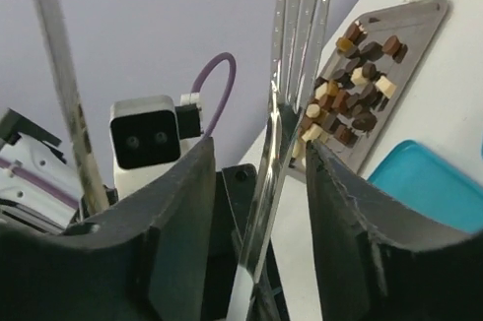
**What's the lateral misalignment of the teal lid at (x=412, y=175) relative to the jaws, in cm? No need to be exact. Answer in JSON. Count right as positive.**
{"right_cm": 17}

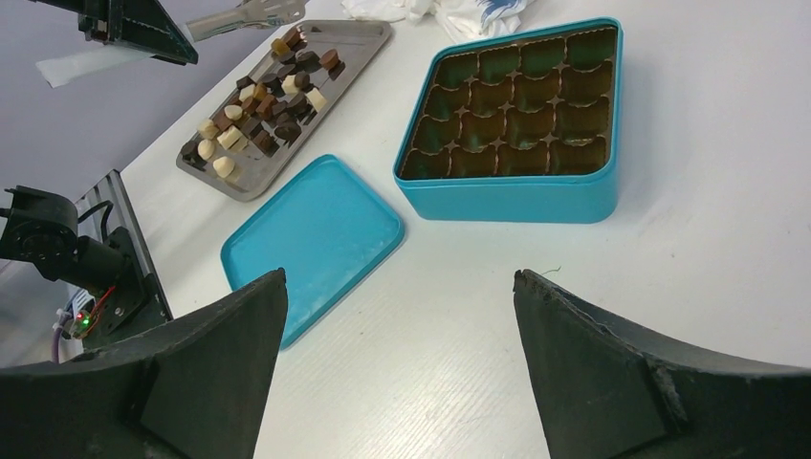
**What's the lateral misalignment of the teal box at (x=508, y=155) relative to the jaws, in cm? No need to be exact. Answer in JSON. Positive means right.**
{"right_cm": 9}

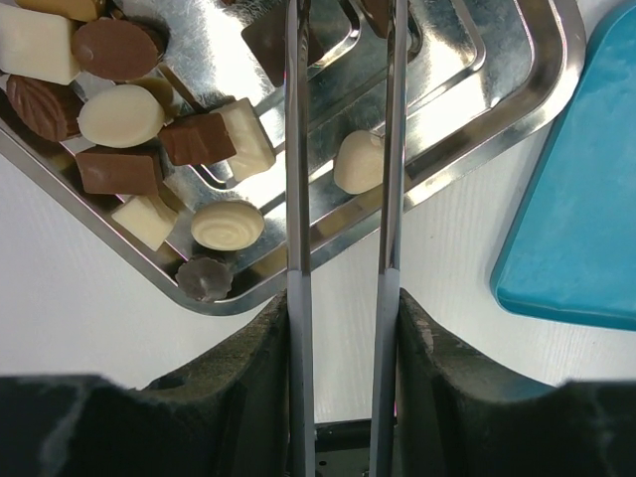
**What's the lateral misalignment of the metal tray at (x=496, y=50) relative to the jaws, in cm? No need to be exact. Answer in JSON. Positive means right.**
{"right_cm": 7}

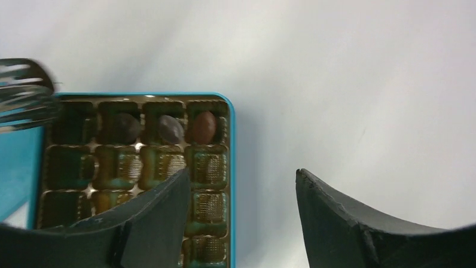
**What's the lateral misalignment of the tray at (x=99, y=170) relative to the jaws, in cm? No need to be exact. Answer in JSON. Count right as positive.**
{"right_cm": -13}

